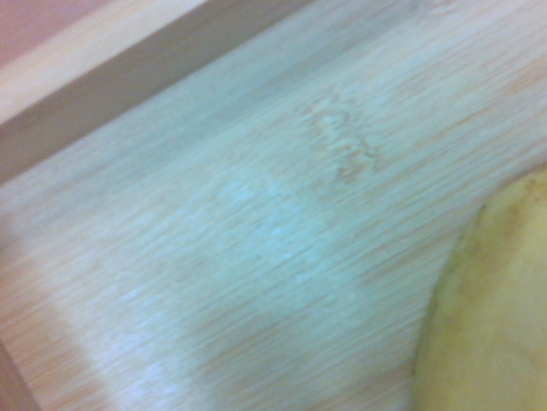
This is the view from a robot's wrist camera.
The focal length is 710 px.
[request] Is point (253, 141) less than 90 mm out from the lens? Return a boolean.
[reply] False
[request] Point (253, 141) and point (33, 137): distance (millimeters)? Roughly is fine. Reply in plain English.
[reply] Around 48 mm, point to point.
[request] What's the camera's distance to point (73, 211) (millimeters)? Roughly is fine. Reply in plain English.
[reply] The depth is 173 mm.
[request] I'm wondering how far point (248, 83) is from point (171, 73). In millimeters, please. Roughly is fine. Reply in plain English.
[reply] 18 mm or so.
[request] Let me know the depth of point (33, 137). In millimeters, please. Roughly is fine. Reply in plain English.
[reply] 153 mm, roughly.
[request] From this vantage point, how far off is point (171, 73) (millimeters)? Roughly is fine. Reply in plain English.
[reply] 162 mm.
